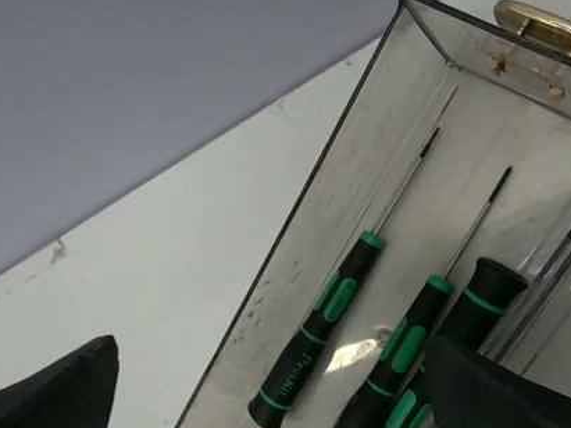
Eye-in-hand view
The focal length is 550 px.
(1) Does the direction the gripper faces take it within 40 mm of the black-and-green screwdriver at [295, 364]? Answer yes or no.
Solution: No.
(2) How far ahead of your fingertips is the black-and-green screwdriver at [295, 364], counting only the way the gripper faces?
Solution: 4.6 cm.
